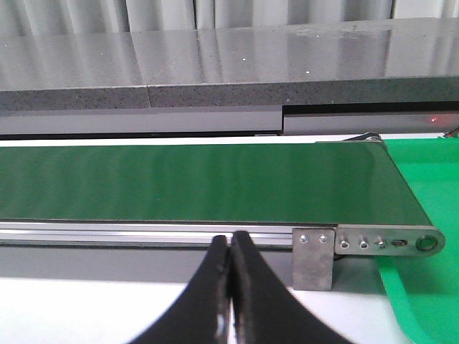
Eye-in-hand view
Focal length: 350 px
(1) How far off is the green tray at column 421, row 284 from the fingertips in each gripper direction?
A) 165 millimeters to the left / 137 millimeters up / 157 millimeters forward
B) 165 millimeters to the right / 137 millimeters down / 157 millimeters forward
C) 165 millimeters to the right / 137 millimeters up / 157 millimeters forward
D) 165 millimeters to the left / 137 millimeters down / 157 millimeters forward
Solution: B)
